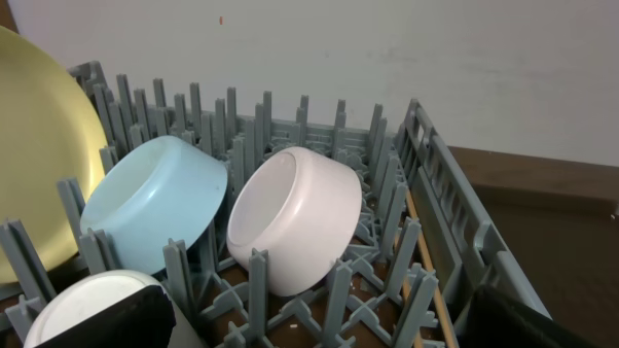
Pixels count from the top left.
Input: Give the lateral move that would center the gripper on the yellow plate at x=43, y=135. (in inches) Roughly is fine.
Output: 9 inches left.
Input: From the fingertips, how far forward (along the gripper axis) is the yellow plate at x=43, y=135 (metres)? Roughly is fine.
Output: 0.20 metres or so.
